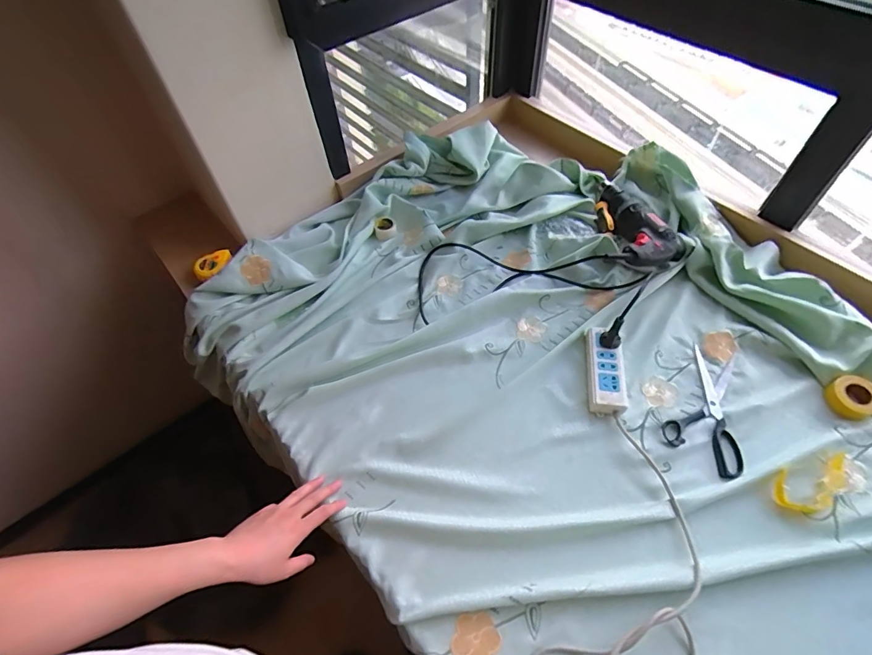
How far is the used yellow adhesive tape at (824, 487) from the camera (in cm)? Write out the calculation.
Opposite edges: (772, 499), (850, 476)
Actual span across the view ≈ 11.7 cm
Apparent span = √((850 − 772)² + (499 − 476)²) = 81 px
Focal length ≈ 460 px
Depth = focal length × actual span ÷ apparent span = 460 × 11.7 ÷ 81 = 66.4 cm
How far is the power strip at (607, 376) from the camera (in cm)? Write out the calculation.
Opposite edges: (603, 328), (608, 414)
Actual span across the view ≈ 14.7 cm
Apparent span = √((608 − 603)² + (414 − 328)²) = 86 px
Depth = focal length × actual span ÷ apparent span = 460 × 14.7 ÷ 86 = 78.6 cm
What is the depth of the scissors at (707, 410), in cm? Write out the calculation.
Opposite edges: (693, 346), (742, 473)
Actual span across the view ≈ 22.7 cm
Apparent span = √((742 − 693)² + (473 − 346)²) = 136 px
Depth = focal length × actual span ÷ apparent span = 460 × 22.7 ÷ 136 = 76.8 cm
